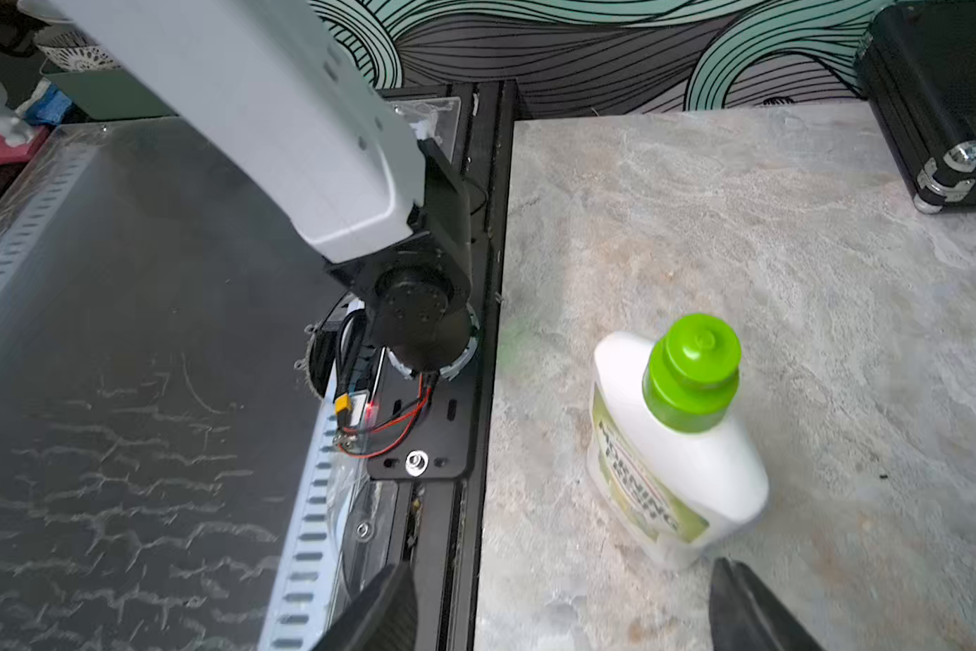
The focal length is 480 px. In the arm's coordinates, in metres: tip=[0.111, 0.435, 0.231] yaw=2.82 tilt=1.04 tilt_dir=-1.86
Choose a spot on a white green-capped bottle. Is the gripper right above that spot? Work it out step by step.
White green-capped bottle: at (676, 442)
Going straight down, the gripper lands at: (572, 631)
Gap right in the picture ~ 0.039 m
Gap up in the picture ~ 0.049 m
Picture right, in the arm's axes = (cos(yaw), sin(yaw)) = (cos(2.82), sin(2.82)) = (-0.949, 0.316)
Picture up, in the arm's axes = (-sin(yaw), cos(yaw)) = (-0.316, -0.949)
Move = gap right * picture right + gap up * picture up = 0.039 * (-0.949, 0.316) + 0.049 * (-0.316, -0.949) = (-0.052, -0.034) m
New position = tip + move = (0.111, 0.435) + (-0.052, -0.034) = (0.059, 0.401) m
Length of the move = sqrt((-0.052)**2 + (-0.034)**2) = 0.062 m
Lined up (within 0.02 m)? 0.062 >= 0.02, so no
